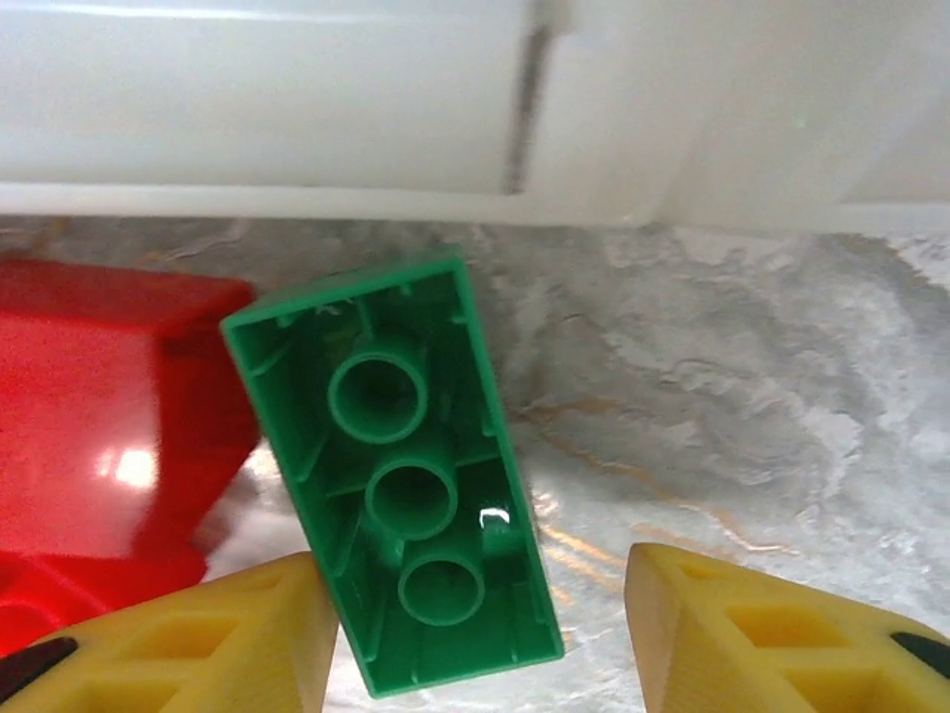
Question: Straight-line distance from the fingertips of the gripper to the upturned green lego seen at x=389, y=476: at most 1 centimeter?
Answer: No

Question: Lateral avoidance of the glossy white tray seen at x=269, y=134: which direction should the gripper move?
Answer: Right

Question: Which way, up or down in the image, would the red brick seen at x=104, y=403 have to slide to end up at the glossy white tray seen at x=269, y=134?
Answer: Up

